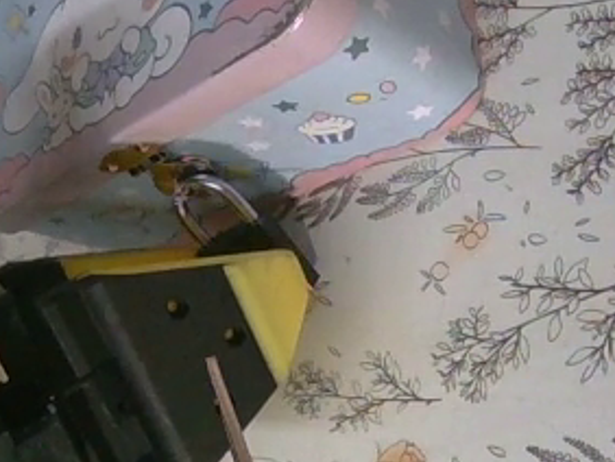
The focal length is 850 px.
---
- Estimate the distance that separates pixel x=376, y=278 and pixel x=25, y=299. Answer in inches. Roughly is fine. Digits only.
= 4
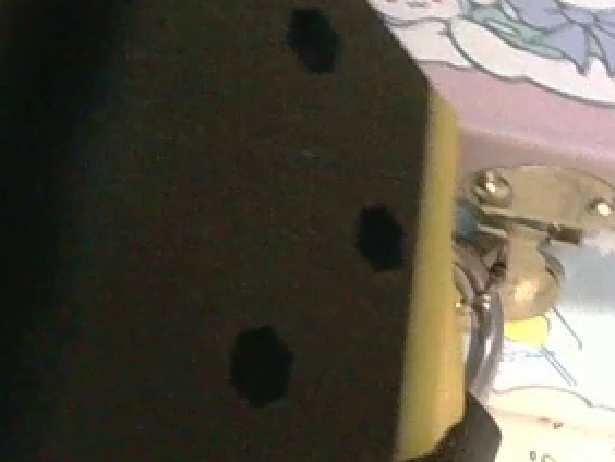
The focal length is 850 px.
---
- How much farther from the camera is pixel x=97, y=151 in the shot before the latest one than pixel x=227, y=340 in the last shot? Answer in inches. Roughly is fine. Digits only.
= 7
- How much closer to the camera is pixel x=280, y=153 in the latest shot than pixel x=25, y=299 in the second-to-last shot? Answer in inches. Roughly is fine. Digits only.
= 6
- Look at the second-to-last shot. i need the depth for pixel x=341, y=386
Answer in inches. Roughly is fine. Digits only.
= 10
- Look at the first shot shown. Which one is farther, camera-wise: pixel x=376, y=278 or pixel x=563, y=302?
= pixel x=376, y=278
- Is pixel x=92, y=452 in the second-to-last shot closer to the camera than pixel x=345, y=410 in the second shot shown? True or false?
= False
